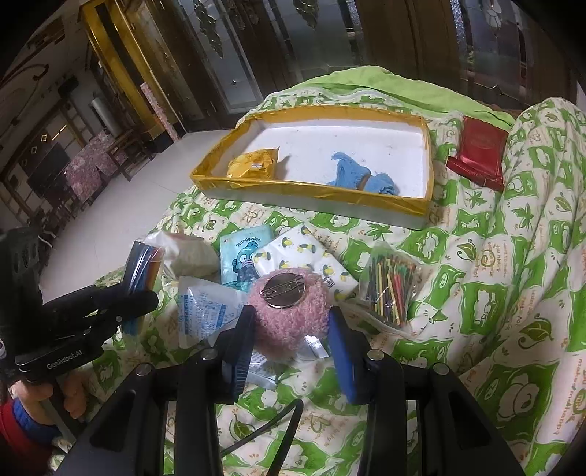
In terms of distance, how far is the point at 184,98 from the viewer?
1.746 m

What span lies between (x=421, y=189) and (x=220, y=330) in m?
0.241

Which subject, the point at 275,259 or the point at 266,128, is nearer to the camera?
the point at 275,259

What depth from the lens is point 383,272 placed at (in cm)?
15.9

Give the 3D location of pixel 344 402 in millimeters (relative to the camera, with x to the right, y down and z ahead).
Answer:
(40, 110, 135)

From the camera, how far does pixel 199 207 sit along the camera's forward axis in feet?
1.005

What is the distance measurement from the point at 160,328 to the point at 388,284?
0.230m

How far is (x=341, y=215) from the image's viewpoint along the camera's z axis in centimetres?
22.4

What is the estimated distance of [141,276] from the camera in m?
0.154

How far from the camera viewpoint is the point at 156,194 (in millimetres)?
1532

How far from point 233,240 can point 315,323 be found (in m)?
0.137

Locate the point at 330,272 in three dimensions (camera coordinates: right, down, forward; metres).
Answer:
(0.031, 0.015, 0.170)

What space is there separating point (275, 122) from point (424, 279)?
349 mm

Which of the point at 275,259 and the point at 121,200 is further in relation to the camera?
the point at 121,200

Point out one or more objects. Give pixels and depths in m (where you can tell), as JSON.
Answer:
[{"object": "blue cartoon packet", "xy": [244, 260], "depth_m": 0.207}, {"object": "desiccant sachet", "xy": [203, 311], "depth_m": 0.170}, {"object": "red pouch", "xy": [478, 152]}, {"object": "tissue pack", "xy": [306, 260], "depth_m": 0.178}, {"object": "green-patterned quilt", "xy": [494, 293]}, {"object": "blue cloth", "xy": [358, 176], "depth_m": 0.205}]

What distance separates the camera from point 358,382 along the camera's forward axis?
0.067 meters

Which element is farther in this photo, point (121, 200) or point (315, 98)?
point (121, 200)

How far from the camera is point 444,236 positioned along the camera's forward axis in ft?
0.573
